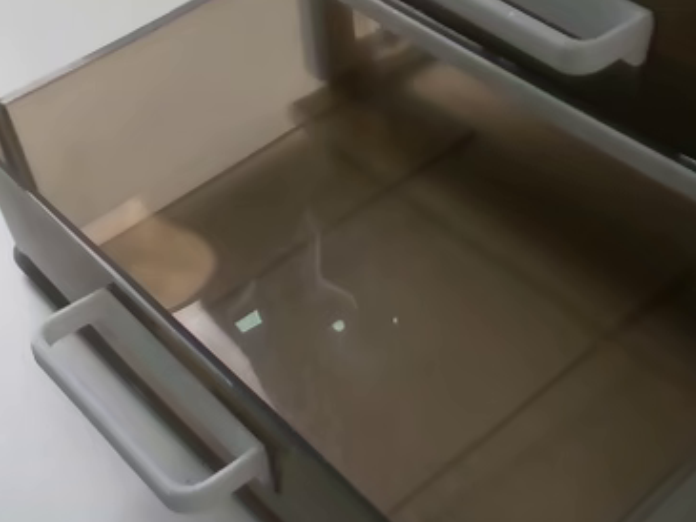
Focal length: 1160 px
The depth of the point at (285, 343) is 48.6 centimeters.
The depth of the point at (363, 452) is 44.5 centimeters.
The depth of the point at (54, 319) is 42.5 centimeters.
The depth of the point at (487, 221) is 52.3 centimeters.
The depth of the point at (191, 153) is 56.9 centimeters.
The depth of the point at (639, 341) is 46.9 centimeters.
